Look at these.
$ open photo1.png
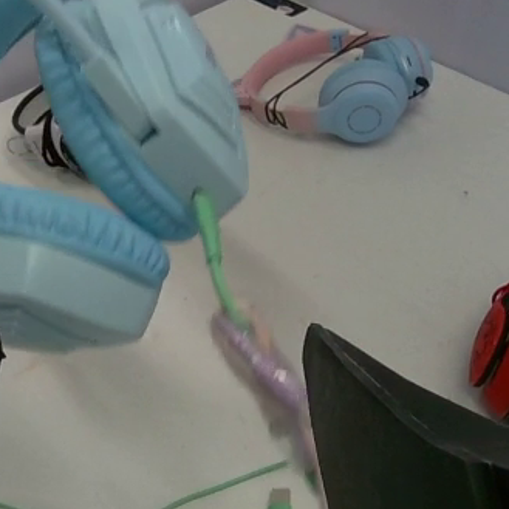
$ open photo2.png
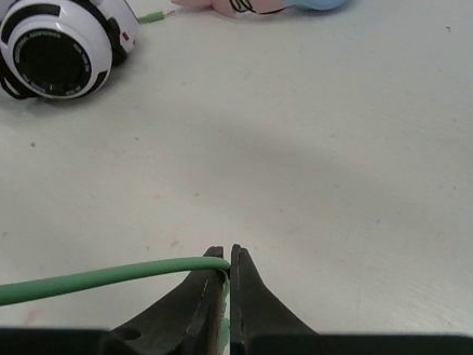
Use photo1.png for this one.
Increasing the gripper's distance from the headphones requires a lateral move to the right.
